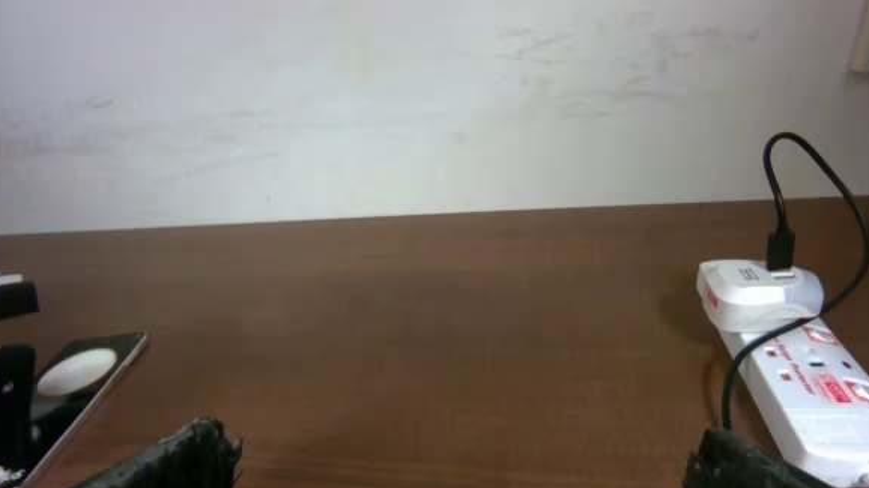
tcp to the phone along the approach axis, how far 25.8 centimetres
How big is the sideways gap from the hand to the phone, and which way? left 31.7 centimetres
